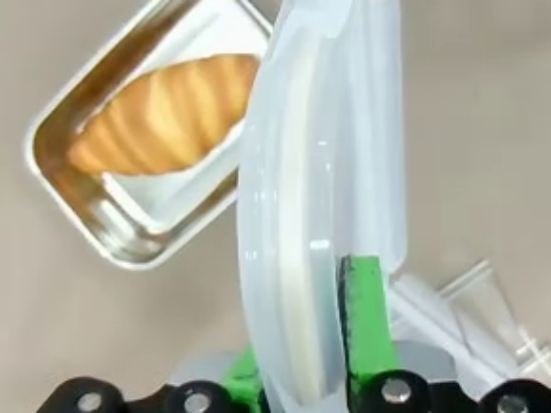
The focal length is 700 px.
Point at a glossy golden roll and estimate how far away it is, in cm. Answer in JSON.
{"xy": [172, 115], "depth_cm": 43.3}
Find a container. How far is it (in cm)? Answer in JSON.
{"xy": [134, 219], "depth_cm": 49.1}
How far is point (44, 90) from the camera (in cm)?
48.3
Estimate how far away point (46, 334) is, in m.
0.520
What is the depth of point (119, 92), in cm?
44.6
